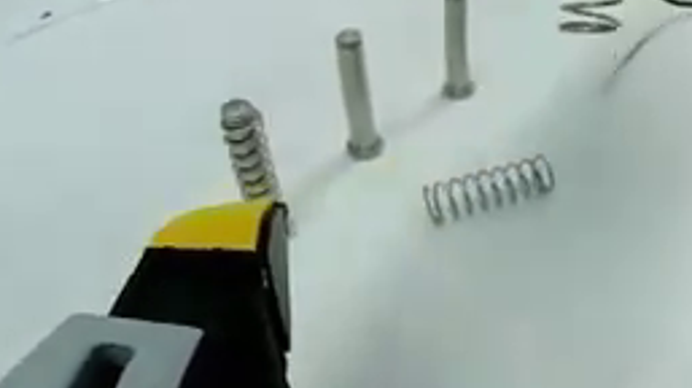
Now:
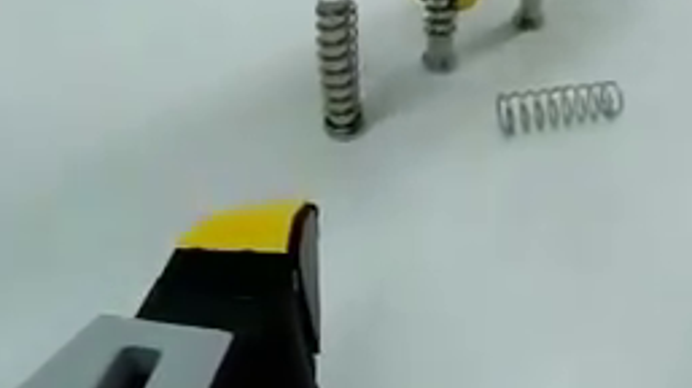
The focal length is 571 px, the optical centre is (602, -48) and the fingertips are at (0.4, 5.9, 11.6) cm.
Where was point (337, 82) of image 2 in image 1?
[249, 177]
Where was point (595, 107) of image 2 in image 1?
[526, 186]
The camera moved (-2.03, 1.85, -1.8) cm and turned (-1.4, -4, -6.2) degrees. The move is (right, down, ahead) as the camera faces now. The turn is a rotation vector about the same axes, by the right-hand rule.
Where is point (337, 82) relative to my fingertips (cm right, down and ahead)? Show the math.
Same point in image 1: (249, 177)
Lens distortion: too large to triangulate
Depth: about 18.5 cm
Right of the camera: about -9.4 cm
Down from the camera: about 4.6 cm
From the fingertips = (right, down, depth) - fingertips = (-9.4, 4.6, 18.5) - (0.4, 5.9, 11.6) = (-9.8, -1.3, 6.9) cm
Between the fingers? no
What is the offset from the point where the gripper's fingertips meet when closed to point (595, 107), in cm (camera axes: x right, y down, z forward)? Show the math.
Same point in image 1: (526, 186)
Lens distortion: too large to triangulate
Depth: about 23.9 cm
Right of the camera: about -0.3 cm
Down from the camera: about 6.7 cm
From the fingertips = (right, down, depth) - fingertips = (-0.3, 6.7, 23.9) - (0.4, 5.9, 11.6) = (-0.7, 0.8, 12.3) cm
Between the fingers? no
